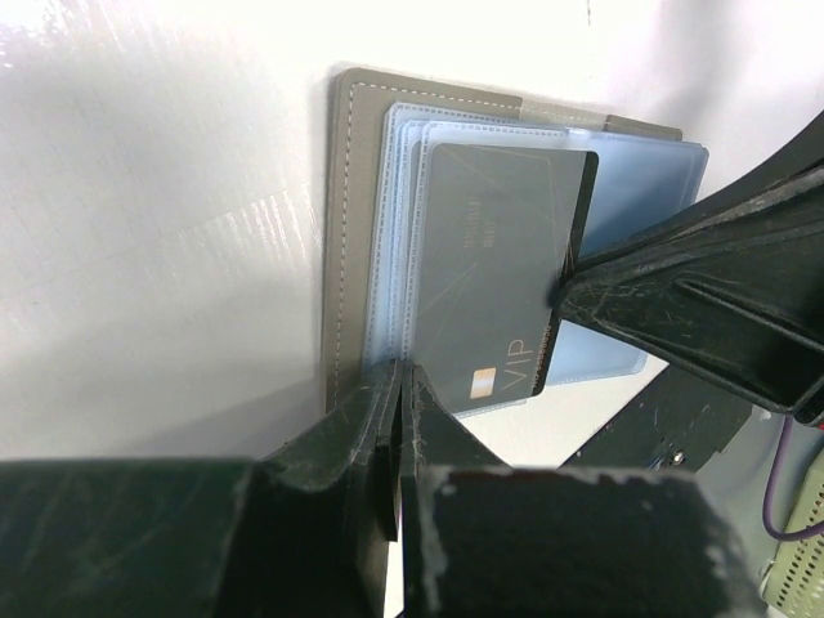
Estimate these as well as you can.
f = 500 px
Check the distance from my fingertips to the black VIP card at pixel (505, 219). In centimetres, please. 5.3 centimeters
